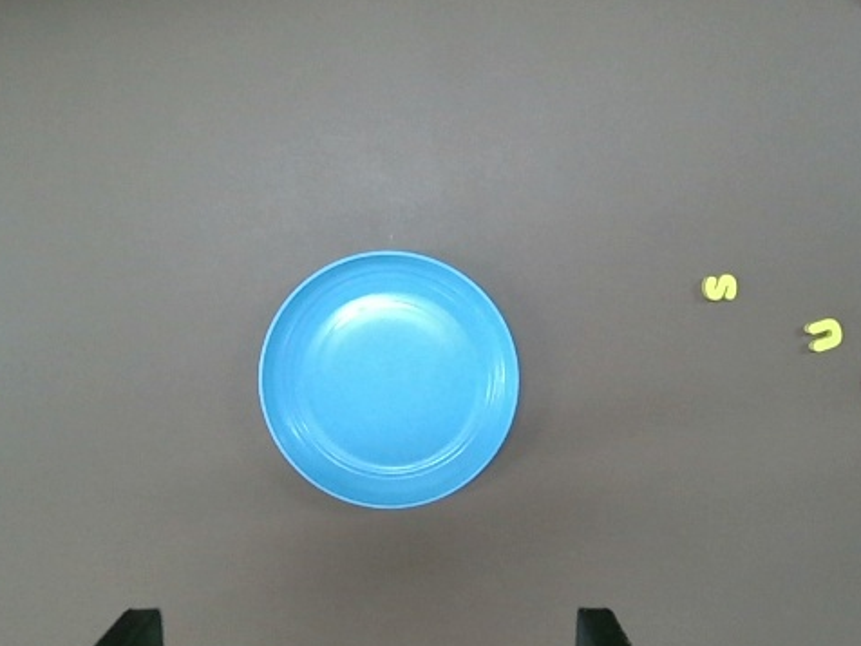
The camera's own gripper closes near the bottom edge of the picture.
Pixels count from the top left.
### How far away from the fingertips is the blue plate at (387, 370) (inches)? No need to be exact. Leave out the unit.
15

